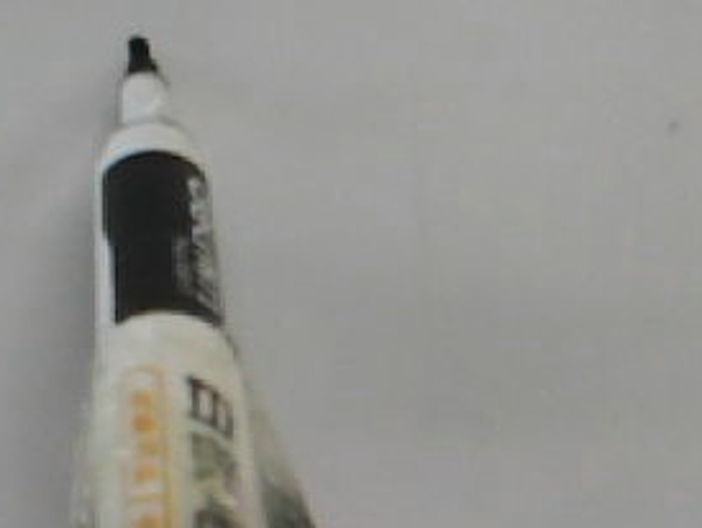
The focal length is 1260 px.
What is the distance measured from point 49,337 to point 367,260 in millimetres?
51

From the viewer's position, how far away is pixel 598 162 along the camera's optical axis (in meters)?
0.193

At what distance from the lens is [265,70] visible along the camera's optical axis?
0.185 meters

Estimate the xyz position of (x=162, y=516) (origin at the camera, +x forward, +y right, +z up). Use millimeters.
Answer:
(114, -17, -23)

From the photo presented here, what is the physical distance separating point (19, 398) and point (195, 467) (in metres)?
0.089

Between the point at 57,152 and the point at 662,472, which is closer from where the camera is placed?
the point at 57,152

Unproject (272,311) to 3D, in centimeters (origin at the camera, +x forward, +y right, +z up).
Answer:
(19.7, -1.2, -0.7)

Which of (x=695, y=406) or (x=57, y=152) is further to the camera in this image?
(x=695, y=406)

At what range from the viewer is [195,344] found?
0.130 metres

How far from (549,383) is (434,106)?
0.049m

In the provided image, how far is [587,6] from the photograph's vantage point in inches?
7.32

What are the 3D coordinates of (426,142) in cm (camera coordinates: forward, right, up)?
(19.0, 1.1, 1.8)

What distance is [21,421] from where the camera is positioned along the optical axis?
0.654 feet

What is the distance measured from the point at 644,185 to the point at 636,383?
3.2 centimetres

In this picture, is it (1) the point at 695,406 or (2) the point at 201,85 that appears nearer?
(2) the point at 201,85

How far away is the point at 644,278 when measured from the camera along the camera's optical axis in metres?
0.201

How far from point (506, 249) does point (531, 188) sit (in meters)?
0.010

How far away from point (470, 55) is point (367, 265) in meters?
0.034

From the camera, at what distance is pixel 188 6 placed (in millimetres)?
181

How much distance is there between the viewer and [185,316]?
0.133 m

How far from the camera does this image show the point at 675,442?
0.695 ft
